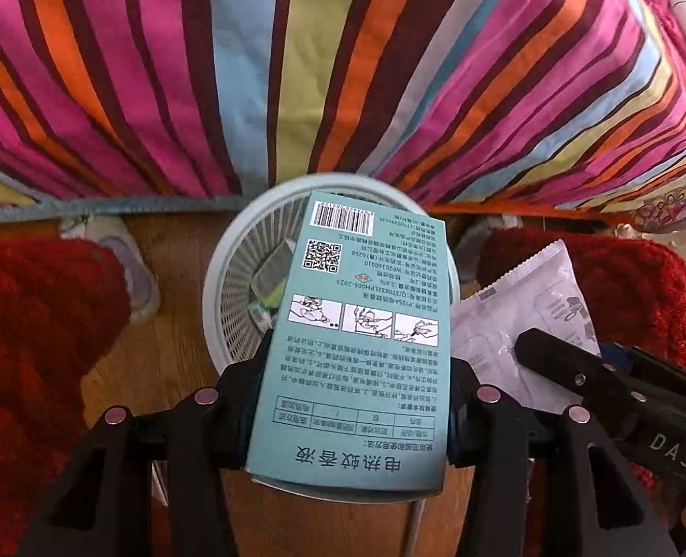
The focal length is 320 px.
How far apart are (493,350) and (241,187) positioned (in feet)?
0.862

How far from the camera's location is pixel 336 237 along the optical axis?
0.088 metres

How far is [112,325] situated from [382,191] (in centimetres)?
28.7

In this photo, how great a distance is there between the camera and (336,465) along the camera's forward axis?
59 millimetres

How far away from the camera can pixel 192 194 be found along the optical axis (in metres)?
0.303

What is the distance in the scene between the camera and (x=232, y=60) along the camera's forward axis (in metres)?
0.131

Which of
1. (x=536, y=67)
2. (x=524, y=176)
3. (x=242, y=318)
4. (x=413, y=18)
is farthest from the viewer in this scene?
(x=242, y=318)

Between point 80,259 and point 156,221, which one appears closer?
point 80,259

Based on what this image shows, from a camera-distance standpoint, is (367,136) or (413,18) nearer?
(413,18)

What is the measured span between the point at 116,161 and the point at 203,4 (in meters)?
0.164

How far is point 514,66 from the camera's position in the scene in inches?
5.59

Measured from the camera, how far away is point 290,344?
7.1 cm

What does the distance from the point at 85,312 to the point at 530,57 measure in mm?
343

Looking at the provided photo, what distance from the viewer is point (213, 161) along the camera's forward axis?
0.231 m

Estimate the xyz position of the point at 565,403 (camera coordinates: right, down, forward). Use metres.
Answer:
(0.099, 0.058, 0.110)

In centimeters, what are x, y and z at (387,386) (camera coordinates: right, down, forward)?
(1.0, 2.5, 7.0)

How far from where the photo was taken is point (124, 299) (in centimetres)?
27.0

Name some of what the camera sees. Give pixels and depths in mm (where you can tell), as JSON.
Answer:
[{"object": "pouch", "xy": [518, 307], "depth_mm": 138}, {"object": "teal cardboard box", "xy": [363, 338], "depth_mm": 75}, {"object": "pale mesh wastebasket", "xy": [228, 286]}, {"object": "striped cover", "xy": [295, 53], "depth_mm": 136}]
